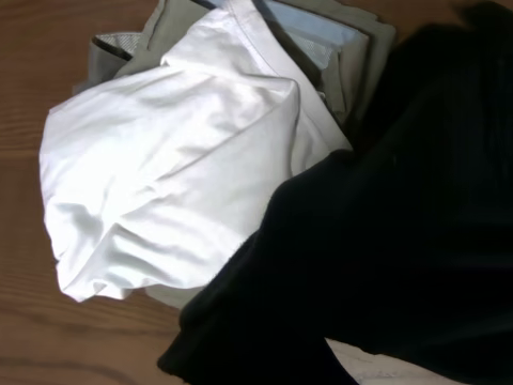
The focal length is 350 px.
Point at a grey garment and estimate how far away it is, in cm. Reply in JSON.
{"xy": [326, 46], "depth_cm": 28.4}
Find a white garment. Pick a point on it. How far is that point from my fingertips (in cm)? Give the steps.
Where the fingertips would meet: at (272, 316), depth ≈ 9.5 cm
White garment: at (176, 144), depth ≈ 27.1 cm
Forward = object depth - fingertip depth = 27.1 - 9.5 = 17.6 cm
Right of the fingertips ≈ -7.6 cm
Down from the fingertips ≈ -7.1 cm
Straight-line distance = sqrt(forward^2 + right^2 + down^2) = sqrt(17.6^2 + (-7.6)^2 + (-7.1)^2) = 20.4 cm
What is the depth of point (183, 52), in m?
0.273
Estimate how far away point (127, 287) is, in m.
0.266
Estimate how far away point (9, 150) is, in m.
0.448
